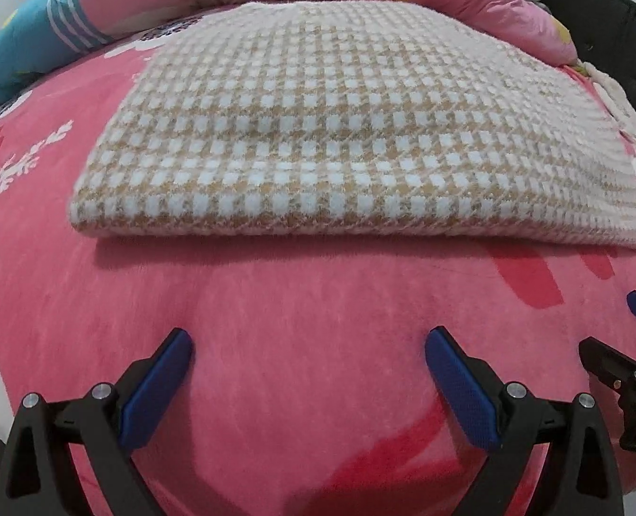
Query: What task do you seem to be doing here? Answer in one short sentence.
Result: You seem to be folding or arranging a checked cloth on a bed.
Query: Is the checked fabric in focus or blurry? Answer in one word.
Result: Focused
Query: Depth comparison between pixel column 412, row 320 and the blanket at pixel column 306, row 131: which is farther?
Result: the blanket at pixel column 306, row 131
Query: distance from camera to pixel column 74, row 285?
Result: 10.4 cm
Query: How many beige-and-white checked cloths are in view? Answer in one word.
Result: One
